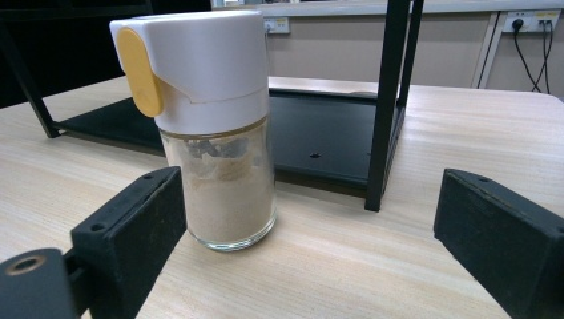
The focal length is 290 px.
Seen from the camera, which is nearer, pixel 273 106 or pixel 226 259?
pixel 226 259

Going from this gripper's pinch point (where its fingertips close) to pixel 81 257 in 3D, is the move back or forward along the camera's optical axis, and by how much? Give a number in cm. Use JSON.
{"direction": "back", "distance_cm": 5.1}

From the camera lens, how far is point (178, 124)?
12.8 centimetres

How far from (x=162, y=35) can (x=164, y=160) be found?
0.709 feet

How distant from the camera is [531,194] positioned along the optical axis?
229 mm

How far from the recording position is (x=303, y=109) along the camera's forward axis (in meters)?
0.385

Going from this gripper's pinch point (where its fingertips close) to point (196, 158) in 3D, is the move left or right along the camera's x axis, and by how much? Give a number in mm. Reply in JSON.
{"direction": "left", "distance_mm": 50}

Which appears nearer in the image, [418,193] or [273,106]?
[418,193]

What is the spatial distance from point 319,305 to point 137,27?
0.498 feet

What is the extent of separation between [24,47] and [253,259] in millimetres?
1169

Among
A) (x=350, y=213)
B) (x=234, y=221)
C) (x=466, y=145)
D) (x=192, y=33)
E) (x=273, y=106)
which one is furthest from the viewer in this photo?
(x=273, y=106)

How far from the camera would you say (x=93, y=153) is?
319 mm

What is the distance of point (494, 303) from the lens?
15.1 cm

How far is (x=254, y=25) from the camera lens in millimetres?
123

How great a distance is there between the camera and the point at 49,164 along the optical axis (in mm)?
300

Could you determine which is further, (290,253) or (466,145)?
(466,145)

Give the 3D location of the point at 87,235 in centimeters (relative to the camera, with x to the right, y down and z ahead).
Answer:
(-4.0, 1.6, 5.9)

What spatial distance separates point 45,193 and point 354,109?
34.3cm

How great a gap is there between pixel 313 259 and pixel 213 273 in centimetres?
6.1

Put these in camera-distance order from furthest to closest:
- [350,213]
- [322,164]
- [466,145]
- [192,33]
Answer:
[466,145] > [322,164] > [350,213] > [192,33]

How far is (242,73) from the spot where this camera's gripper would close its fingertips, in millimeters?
53

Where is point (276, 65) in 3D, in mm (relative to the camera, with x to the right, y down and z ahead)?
(-31, -577, 1753)

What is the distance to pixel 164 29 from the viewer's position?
103 mm

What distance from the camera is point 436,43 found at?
52.80 inches

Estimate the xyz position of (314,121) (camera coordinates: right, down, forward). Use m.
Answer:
(0.040, -0.047, 0.346)

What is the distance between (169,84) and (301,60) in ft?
5.441

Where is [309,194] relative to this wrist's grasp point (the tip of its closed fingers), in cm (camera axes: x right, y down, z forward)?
(1.4, 2.0, 12.4)
